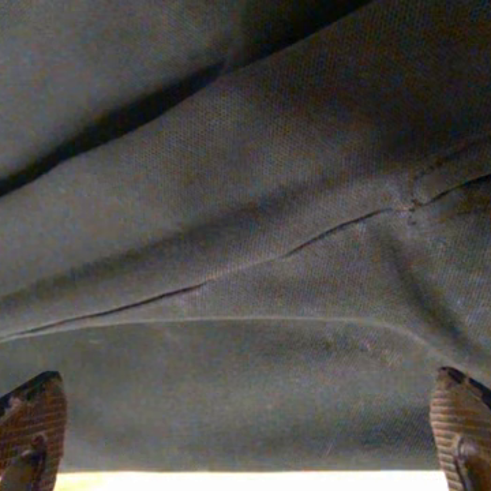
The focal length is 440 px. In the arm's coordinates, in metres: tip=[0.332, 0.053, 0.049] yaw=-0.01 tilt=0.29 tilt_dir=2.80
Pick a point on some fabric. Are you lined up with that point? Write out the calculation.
Fabric: pixel (239, 209)
Spot straight below the gripper: (295, 289)
Error right in the picture: about -0.020 m
Error up in the picture: about 0.027 m
Picture right, in the arm's axes = (cos(yaw), sin(yaw)) = (cos(-0.01), sin(-0.01)) = (1.000, -0.010)
Picture up, in the arm's axes = (-sin(yaw), cos(yaw)) = (0.010, 1.000)
Move = error right * picture right + error up * picture up = -0.020 * (1.000, -0.010) + 0.027 * (0.010, 1.000) = (-0.020, 0.027) m
New position = tip + move = (0.332, 0.053) + (-0.020, 0.027) = (0.312, 0.080) m
Length of the move = sqrt((-0.020)^2 + 0.027^2) = 0.034 m
Lined up (within 0.02 m)? 0.034 >= 0.02, so no
